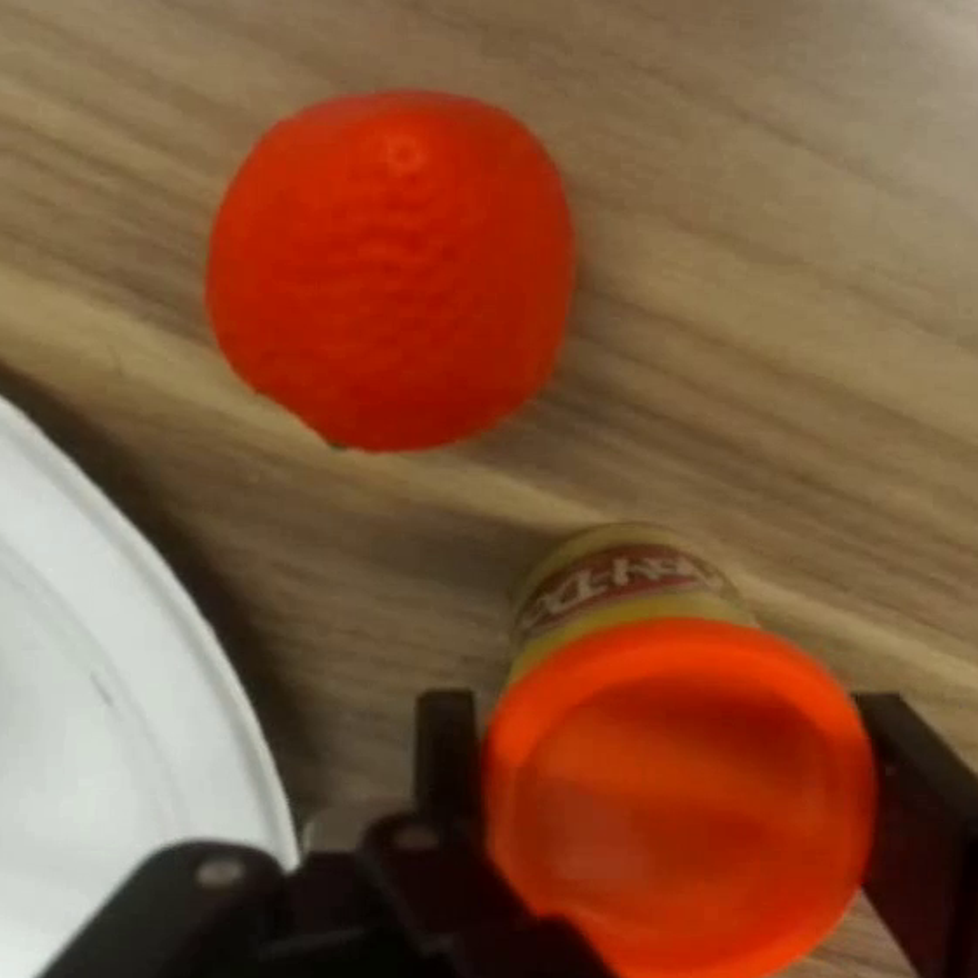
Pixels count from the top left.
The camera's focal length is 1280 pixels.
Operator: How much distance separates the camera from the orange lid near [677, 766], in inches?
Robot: Approximately 6.1 inches
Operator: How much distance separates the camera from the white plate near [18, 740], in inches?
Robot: Approximately 8.5 inches
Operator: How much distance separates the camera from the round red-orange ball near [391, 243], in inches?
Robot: Approximately 5.4 inches
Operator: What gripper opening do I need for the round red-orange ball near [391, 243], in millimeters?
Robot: Approximately 44 millimeters
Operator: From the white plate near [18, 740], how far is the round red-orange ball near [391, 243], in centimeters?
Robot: Approximately 11.9 centimeters
